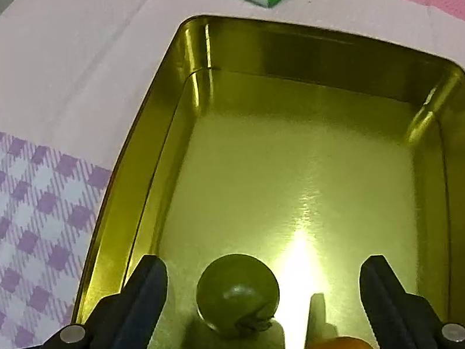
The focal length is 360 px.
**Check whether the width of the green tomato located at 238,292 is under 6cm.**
yes

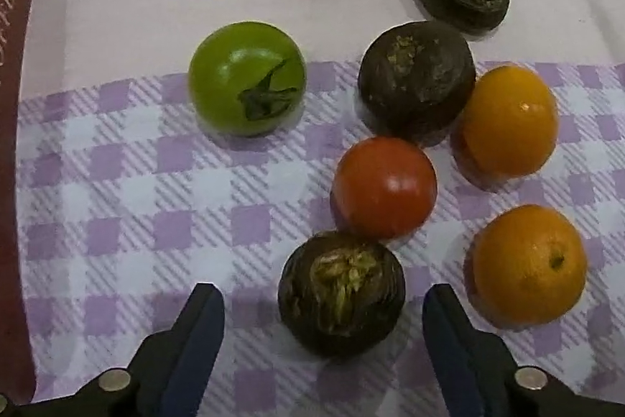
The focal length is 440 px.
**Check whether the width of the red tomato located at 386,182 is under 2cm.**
no

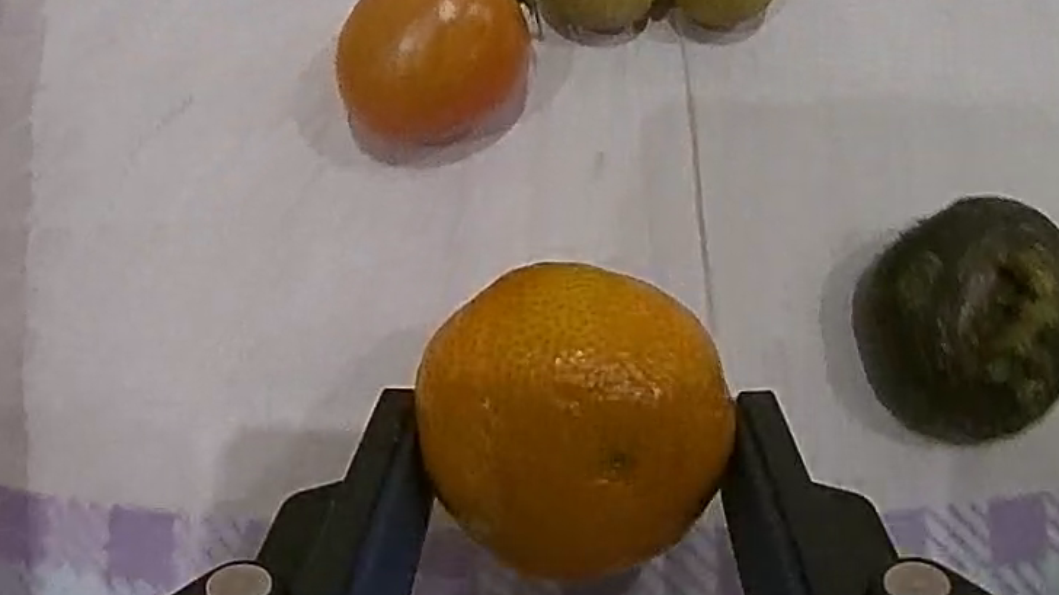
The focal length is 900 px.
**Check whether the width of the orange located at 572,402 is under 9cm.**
yes

